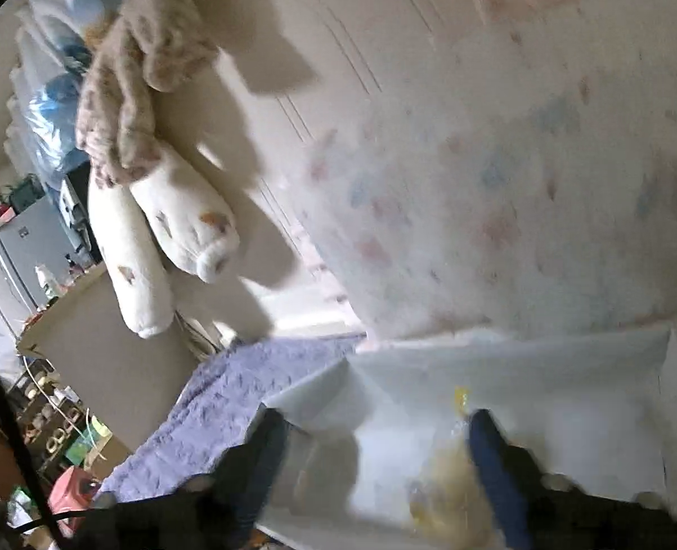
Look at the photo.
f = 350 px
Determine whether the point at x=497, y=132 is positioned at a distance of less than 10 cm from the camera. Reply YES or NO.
NO
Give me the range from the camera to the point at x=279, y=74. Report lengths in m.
0.358 m
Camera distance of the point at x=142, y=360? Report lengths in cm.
72.9 cm
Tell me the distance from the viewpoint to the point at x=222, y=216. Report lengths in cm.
47.2 cm
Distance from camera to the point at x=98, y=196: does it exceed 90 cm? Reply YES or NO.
NO
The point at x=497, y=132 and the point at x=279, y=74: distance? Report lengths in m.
0.278 m
